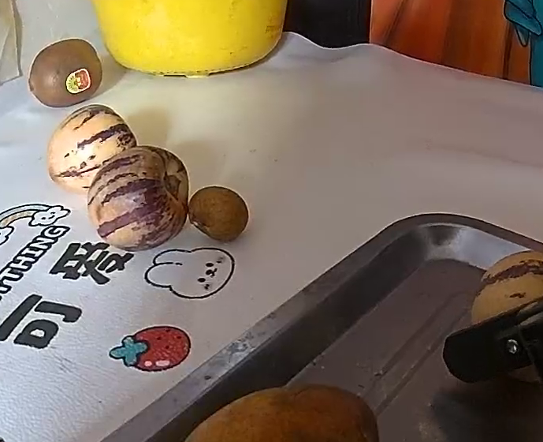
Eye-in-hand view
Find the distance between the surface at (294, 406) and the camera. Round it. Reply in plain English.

About 13 cm.

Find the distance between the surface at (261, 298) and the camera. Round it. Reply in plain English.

About 25 cm.

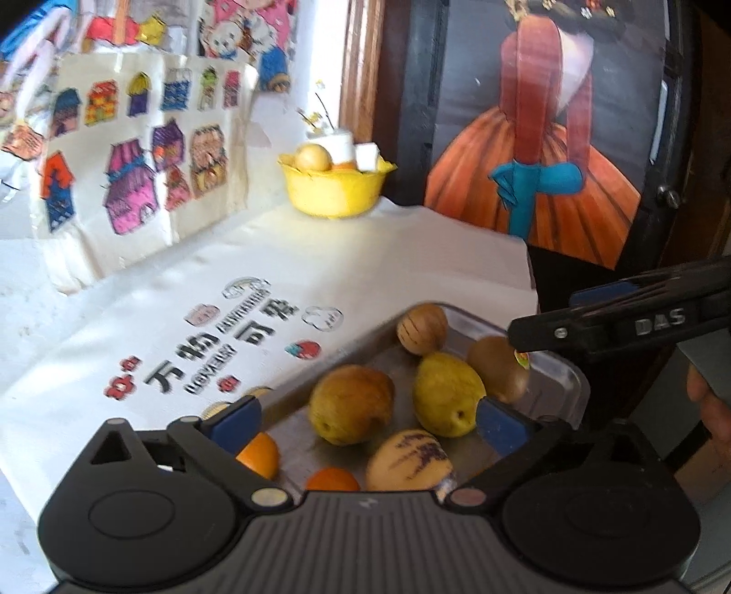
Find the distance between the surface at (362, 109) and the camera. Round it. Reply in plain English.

About 60 cm.

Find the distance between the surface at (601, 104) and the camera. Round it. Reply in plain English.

About 57 cm.

